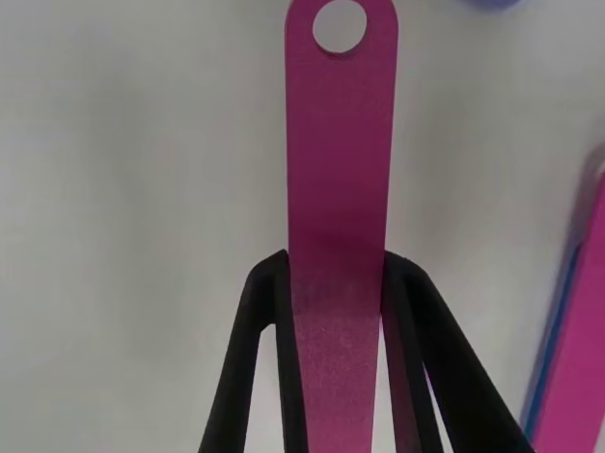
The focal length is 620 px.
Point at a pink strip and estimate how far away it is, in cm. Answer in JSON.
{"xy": [339, 83], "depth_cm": 10.7}
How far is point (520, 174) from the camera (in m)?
0.179
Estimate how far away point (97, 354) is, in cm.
18.8
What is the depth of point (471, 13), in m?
0.165
